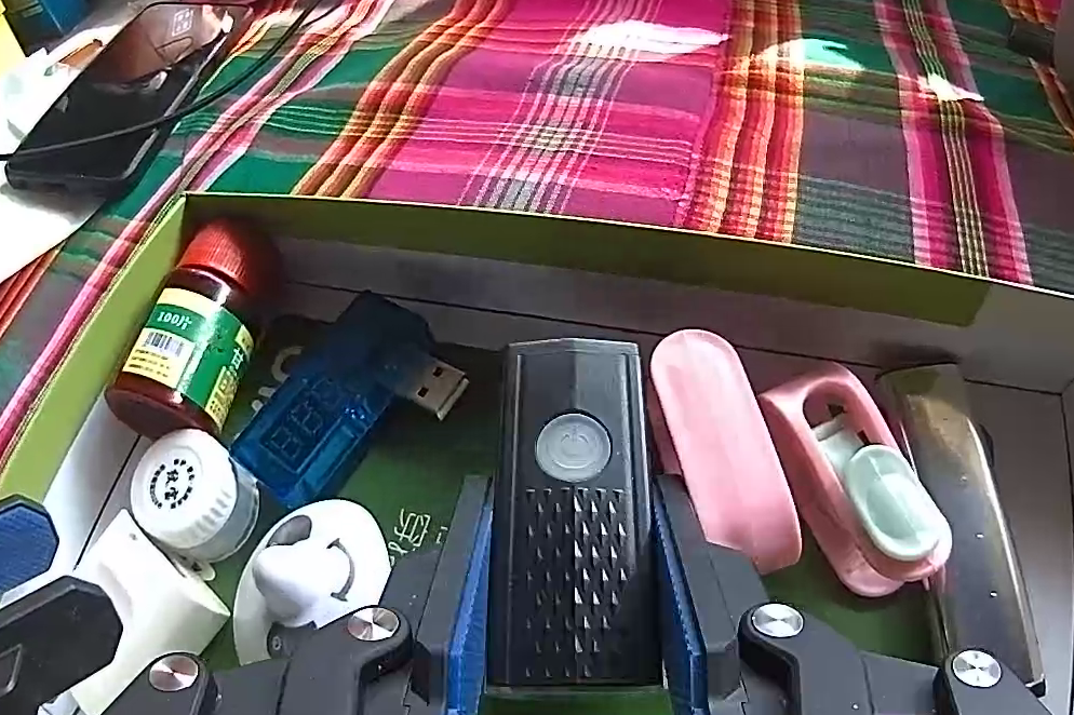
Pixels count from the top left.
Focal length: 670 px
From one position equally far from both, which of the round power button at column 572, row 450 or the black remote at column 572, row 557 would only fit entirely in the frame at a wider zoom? the black remote
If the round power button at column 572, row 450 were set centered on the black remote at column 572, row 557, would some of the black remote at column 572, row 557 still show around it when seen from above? yes
